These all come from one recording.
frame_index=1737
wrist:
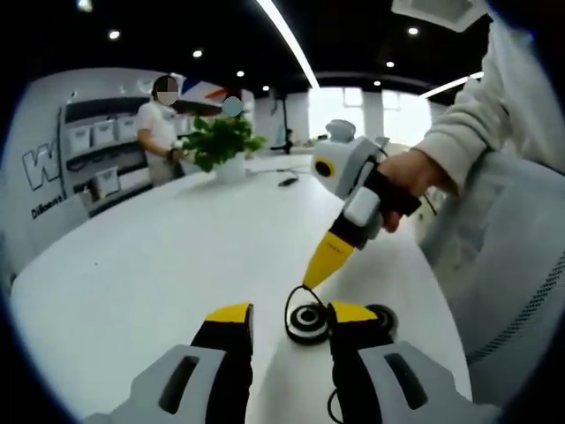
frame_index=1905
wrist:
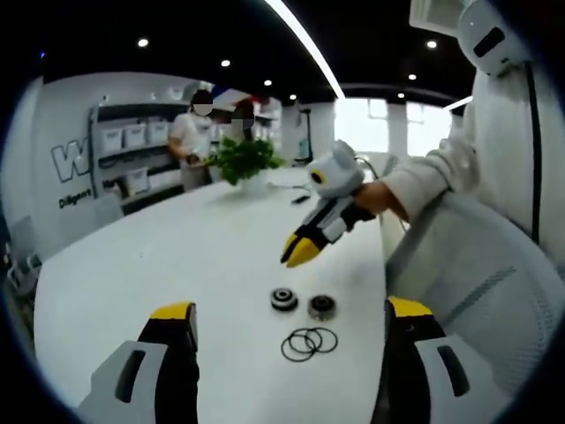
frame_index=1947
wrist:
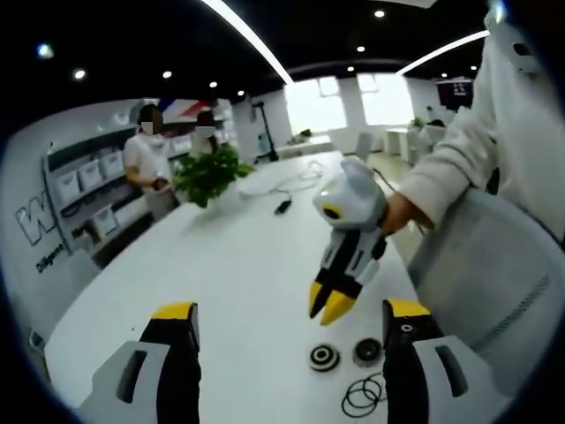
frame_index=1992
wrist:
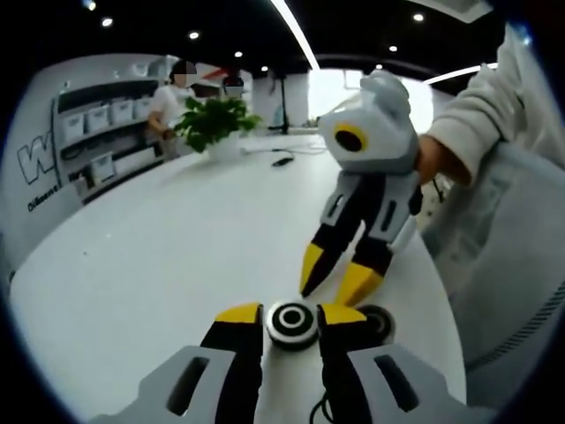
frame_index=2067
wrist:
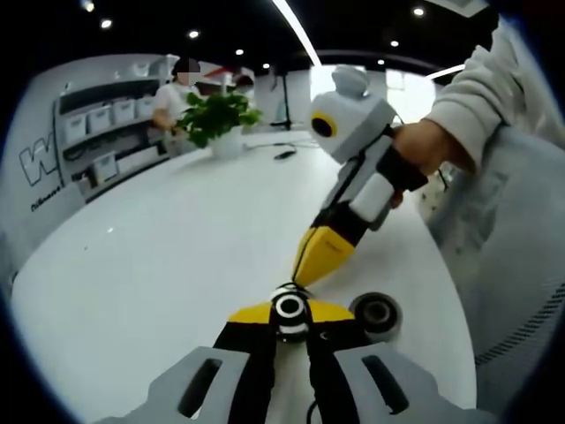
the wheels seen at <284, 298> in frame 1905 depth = 26.7 centimeters
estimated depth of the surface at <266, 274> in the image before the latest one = 19.6 centimeters
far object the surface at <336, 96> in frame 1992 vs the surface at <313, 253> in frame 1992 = The surface at <336, 96> in frame 1992
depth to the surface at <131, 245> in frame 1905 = 46.6 centimeters
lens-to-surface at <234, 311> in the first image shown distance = 9.1 centimeters
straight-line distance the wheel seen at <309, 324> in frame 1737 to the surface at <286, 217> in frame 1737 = 27.0 centimeters
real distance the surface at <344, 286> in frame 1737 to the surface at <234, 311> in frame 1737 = 15.0 centimeters
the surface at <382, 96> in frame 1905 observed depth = 389.9 centimeters
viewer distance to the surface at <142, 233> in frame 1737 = 36.0 centimeters
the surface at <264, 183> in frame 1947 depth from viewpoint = 114.0 centimeters
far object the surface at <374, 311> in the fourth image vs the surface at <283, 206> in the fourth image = The surface at <283, 206> in the fourth image
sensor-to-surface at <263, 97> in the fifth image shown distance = 431.5 centimeters
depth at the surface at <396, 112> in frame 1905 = 389.2 centimeters
